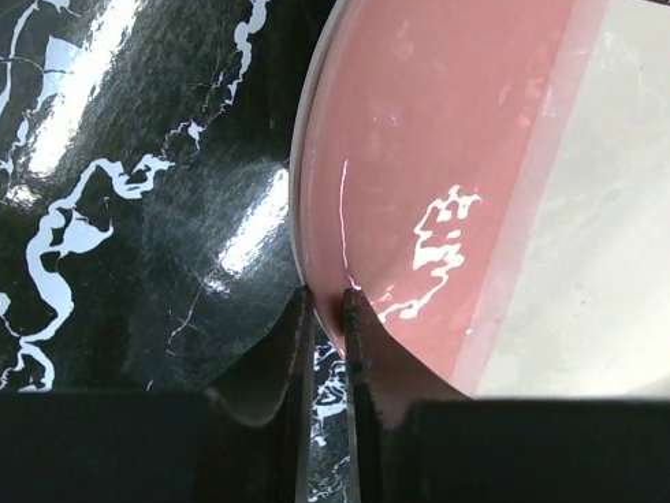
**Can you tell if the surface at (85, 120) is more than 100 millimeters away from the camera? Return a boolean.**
True

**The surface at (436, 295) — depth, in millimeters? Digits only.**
157

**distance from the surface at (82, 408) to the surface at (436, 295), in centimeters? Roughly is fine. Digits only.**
13

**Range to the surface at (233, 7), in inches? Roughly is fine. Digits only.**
7

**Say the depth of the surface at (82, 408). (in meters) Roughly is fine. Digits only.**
0.03

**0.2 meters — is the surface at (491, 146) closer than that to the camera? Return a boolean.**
True

